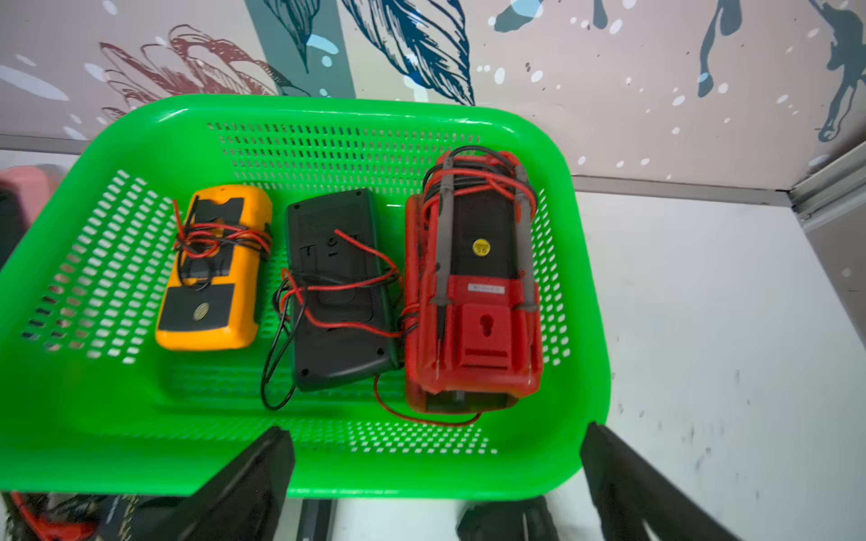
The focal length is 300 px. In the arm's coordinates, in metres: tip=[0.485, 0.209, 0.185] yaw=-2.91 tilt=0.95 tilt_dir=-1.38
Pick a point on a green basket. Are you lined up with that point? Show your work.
Green basket: at (328, 105)
Spot straight below the gripper: (426, 440)
Gap right in the image ~ -0.092 m
Gap up in the image ~ 0.238 m
Image right, in the arm's axes = (cos(yaw), sin(yaw)) = (cos(-2.91), sin(-2.91)) = (-0.973, -0.230)
Image up, in the arm's axes = (-sin(yaw), cos(yaw)) = (0.230, -0.973)
Move = gap right * image right + gap up * image up = -0.092 * (-0.973, -0.230) + 0.238 * (0.230, -0.973) = (0.144, -0.210) m
Target = tip + move = (0.485, 0.209) + (0.144, -0.210) = (0.629, -0.001) m
Length of the move = sqrt(0.144**2 + (-0.210)**2) = 0.255 m
Lined up (within 0.02 m)? 0.255 >= 0.02, so no
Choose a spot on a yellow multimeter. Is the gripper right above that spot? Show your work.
Yellow multimeter: at (211, 276)
Spot straight below the gripper: (426, 440)
Gap right in the image ~ -0.178 m
Gap up in the image ~ 0.108 m
Image right, in the arm's axes = (cos(yaw), sin(yaw)) = (cos(-2.91), sin(-2.91)) = (-0.973, -0.230)
Image up, in the arm's axes = (-sin(yaw), cos(yaw)) = (0.230, -0.973)
Move = gap right * image right + gap up * image up = -0.178 * (-0.973, -0.230) + 0.108 * (0.230, -0.973) = (0.198, -0.064) m
Target = tip + move = (0.485, 0.209) + (0.198, -0.064) = (0.683, 0.145) m
Length of the move = sqrt(0.198**2 + (-0.064)**2) = 0.208 m
Lined up (within 0.02 m)? 0.208 >= 0.02, so no
